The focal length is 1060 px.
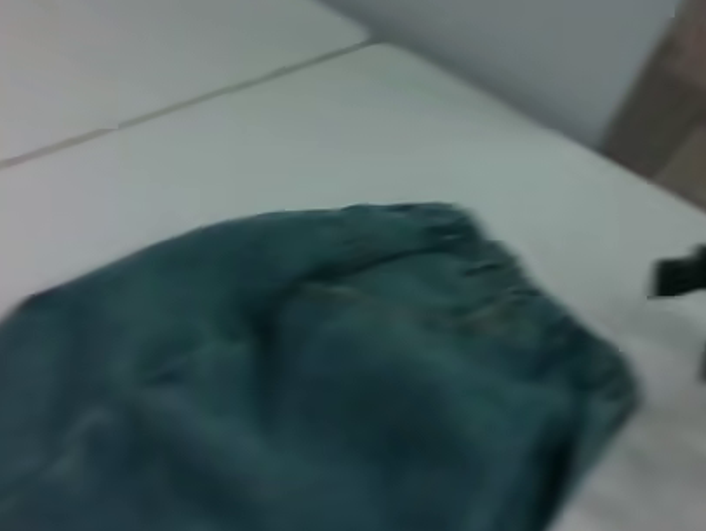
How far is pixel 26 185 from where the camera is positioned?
0.499m

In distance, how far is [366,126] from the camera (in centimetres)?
69.1

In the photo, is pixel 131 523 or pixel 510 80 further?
pixel 510 80

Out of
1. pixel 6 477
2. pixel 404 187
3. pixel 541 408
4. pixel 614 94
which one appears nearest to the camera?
pixel 6 477

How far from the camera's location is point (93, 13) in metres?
0.684

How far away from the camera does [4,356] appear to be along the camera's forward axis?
1.269 feet

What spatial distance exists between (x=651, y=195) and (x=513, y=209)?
0.486ft

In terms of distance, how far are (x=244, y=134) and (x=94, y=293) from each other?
0.215m

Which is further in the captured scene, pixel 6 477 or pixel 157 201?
pixel 157 201

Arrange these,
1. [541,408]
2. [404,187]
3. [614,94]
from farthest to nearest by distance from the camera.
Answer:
[614,94] → [404,187] → [541,408]

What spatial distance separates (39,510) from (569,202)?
1.498 ft

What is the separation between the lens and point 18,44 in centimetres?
61.2

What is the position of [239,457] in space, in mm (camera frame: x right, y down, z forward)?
(-40, 67, 373)

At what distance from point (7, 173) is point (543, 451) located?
0.908 ft

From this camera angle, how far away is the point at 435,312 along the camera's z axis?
0.497 m

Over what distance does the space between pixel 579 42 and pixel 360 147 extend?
23.8 centimetres

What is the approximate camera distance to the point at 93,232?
486 mm

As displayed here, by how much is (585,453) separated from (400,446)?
8.7 cm

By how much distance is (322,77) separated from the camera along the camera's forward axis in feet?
2.408

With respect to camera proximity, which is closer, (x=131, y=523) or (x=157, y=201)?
(x=131, y=523)

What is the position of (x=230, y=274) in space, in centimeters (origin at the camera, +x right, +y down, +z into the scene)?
(-5.4, 0.4, 46.6)

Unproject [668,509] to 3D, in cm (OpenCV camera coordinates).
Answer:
(13.7, 10.5, 47.2)

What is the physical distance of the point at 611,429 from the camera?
0.478 meters
